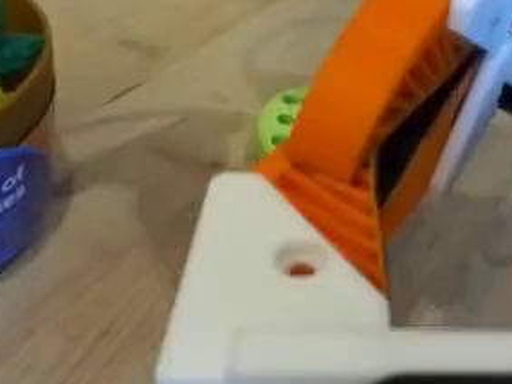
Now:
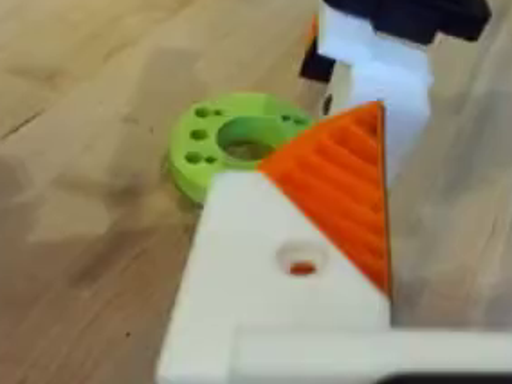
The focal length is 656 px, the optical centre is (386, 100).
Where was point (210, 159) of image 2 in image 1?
hidden
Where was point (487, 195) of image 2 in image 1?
out of view
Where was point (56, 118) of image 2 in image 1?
[156, 89]
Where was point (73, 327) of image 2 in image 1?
[157, 283]
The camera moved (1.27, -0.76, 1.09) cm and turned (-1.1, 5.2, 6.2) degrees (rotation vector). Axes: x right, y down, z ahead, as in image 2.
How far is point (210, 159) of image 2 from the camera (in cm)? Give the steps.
Match in image 1: hidden, so can't triangulate
Depth ≈ 36.3 cm
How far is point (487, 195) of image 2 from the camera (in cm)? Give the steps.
Match in image 1: out of view, so can't triangulate
Depth ≈ 40.3 cm
